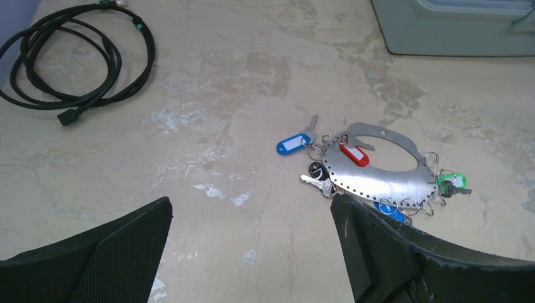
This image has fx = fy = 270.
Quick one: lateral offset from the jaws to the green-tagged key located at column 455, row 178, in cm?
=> right 27.8 centimeters
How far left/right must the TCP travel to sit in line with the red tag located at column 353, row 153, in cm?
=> right 12.4 centimeters
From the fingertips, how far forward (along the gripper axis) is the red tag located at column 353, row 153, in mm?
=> 175 millimeters
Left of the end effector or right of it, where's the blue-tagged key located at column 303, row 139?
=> right
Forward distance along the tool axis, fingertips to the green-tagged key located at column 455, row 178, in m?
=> 0.153 meters
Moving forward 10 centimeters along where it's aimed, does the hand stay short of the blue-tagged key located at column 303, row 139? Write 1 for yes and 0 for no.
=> 1
